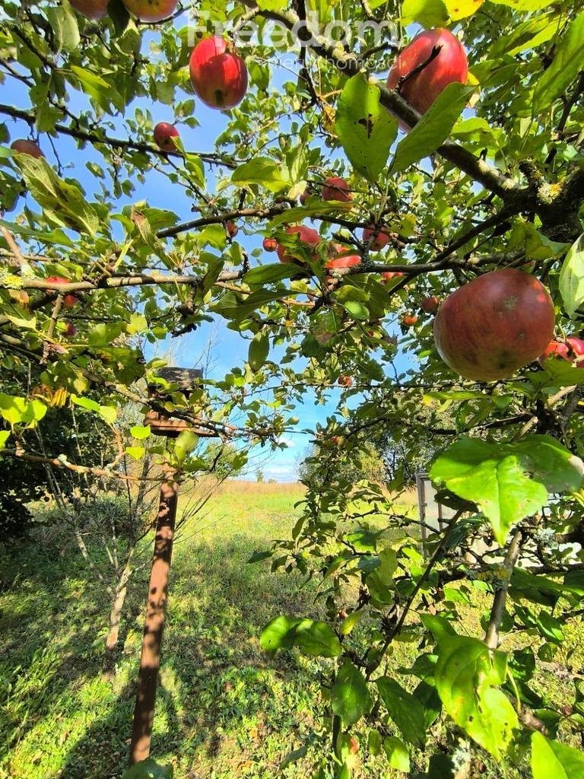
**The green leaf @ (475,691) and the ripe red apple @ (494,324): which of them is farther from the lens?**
the ripe red apple

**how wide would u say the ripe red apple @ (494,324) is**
8.5 centimeters

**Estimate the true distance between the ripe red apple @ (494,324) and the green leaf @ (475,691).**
21.8 centimeters

